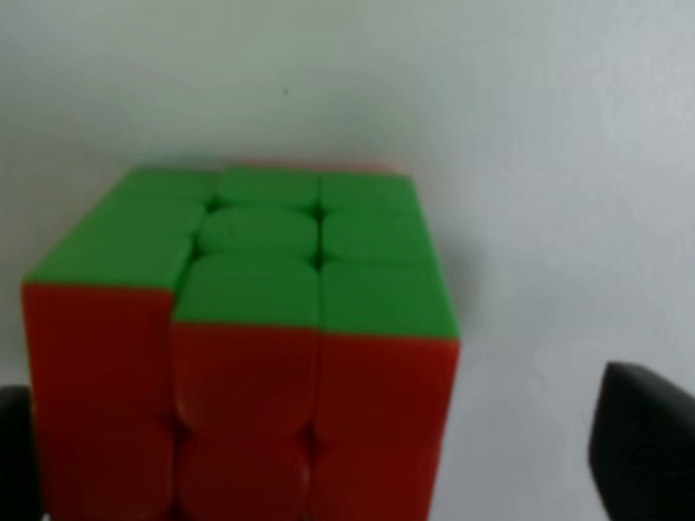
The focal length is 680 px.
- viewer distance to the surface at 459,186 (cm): 15
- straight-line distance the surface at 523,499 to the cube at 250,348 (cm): 13
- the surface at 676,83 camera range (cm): 14
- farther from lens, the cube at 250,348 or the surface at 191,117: surface at 191,117
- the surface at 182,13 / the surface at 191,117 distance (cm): 2
